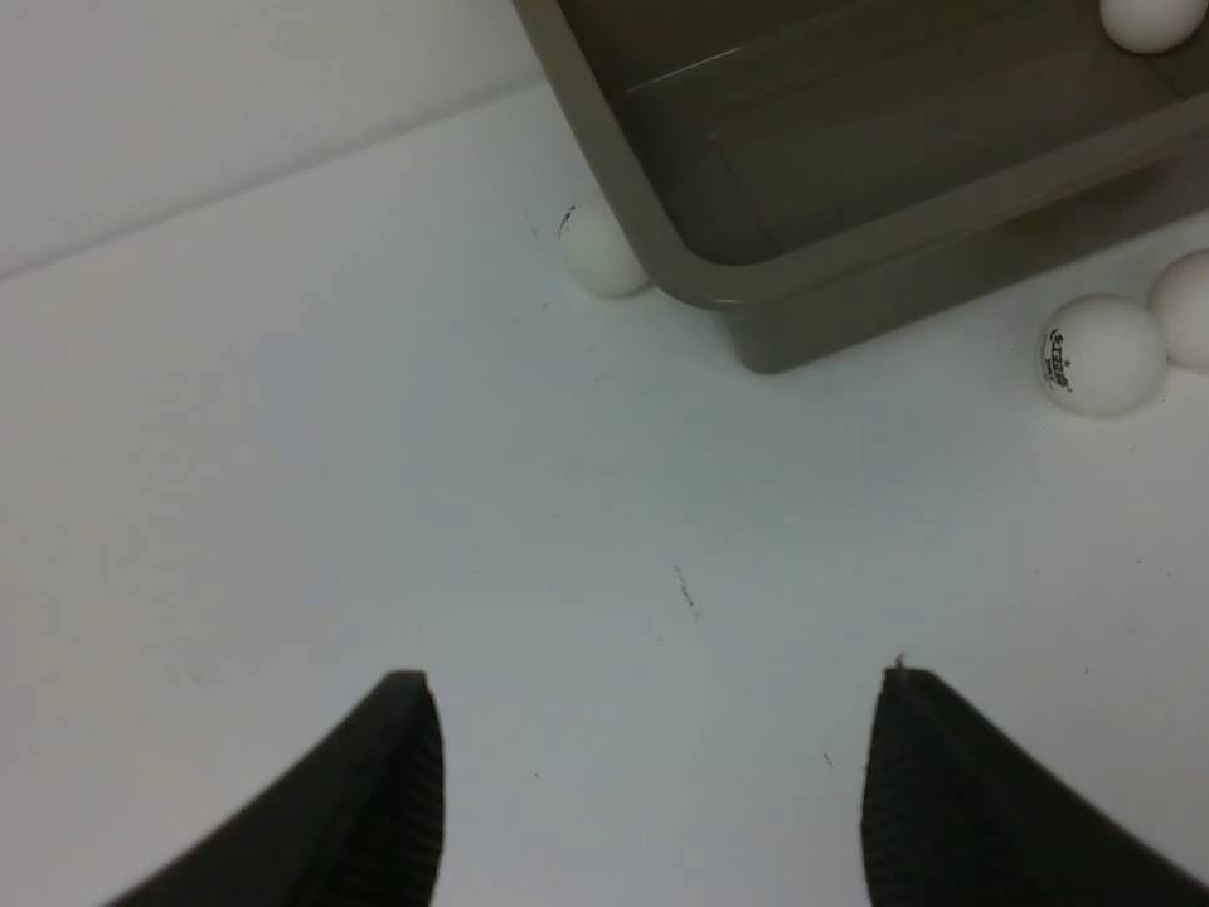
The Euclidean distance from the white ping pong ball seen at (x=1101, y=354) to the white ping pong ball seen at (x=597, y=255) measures 0.181 m.
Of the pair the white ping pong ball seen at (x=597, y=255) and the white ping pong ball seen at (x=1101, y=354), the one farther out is the white ping pong ball seen at (x=597, y=255).
